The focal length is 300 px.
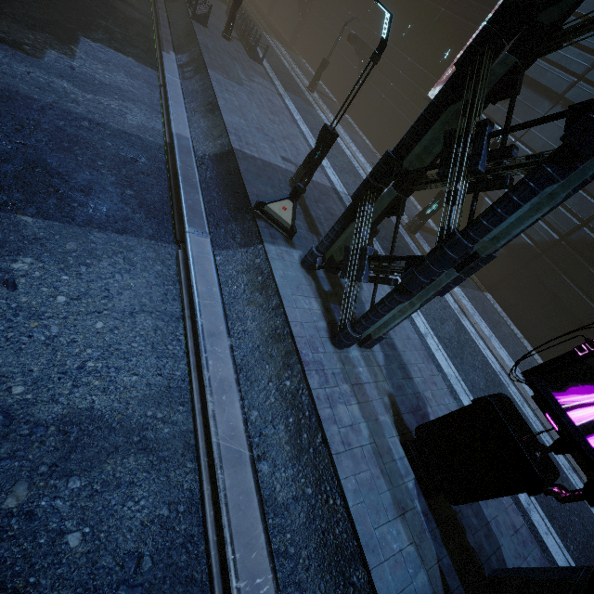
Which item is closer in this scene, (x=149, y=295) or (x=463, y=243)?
(x=463, y=243)

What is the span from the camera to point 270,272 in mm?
7941

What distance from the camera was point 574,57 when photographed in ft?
48.3

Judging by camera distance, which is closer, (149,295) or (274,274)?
(149,295)

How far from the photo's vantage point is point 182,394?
581 centimetres

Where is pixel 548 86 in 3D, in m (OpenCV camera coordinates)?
(13.08, -10.95, 15.48)

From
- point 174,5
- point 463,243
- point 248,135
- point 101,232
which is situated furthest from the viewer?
point 174,5

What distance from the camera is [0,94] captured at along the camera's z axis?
810cm

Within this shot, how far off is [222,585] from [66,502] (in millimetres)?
2499

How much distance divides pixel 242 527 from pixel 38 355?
4.32 m

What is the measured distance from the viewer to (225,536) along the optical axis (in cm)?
423

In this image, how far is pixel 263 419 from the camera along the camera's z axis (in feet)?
20.1

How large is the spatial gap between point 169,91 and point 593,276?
2002 centimetres

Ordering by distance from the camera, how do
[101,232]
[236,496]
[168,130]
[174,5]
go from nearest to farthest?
[236,496] < [101,232] < [168,130] < [174,5]

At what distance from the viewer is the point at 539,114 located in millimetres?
15836

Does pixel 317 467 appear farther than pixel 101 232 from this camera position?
No

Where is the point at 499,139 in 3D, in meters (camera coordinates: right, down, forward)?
(8.63, -6.70, 12.64)

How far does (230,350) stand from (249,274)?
2.67 metres

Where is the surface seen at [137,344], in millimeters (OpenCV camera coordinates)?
(-3186, 957, 5945)

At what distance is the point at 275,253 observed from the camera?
330 inches

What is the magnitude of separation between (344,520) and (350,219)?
20.6ft

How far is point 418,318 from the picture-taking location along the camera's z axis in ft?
34.5

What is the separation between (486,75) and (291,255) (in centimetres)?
563
